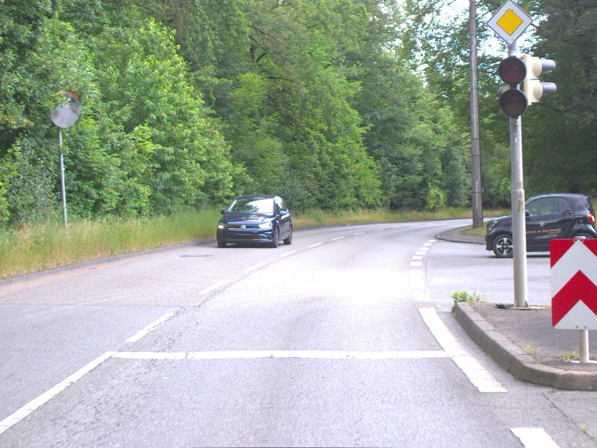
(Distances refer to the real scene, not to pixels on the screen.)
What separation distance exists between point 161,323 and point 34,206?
11287 millimetres

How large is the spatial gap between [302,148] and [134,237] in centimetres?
3275

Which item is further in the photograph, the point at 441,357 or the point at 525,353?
the point at 441,357

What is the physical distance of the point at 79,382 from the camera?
10.9 metres

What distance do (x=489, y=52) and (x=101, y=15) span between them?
18.6m

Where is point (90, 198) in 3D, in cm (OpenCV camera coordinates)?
(-499, -60, 3064)

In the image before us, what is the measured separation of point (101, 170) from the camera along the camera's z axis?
3060cm

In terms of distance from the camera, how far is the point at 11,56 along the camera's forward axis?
26940mm

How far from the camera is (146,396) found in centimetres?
1023

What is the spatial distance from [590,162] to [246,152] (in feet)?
46.8

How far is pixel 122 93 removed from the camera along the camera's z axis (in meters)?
37.2

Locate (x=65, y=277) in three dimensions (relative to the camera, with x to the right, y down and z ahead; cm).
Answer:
(-436, 99, 2388)

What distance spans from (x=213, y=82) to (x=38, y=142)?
2096 cm

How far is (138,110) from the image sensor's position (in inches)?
1480

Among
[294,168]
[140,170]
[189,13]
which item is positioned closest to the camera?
[140,170]

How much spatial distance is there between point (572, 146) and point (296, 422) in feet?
153

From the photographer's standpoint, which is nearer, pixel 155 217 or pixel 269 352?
pixel 269 352

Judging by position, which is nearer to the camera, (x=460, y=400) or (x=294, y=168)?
(x=460, y=400)

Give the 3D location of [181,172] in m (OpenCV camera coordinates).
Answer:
(-3.44, -1.51, 37.71)

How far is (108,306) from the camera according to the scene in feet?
59.1

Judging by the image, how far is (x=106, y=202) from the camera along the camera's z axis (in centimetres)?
3138

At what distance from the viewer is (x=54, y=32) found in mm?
28072

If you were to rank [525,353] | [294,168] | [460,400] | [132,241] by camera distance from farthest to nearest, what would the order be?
[294,168] → [132,241] → [525,353] → [460,400]
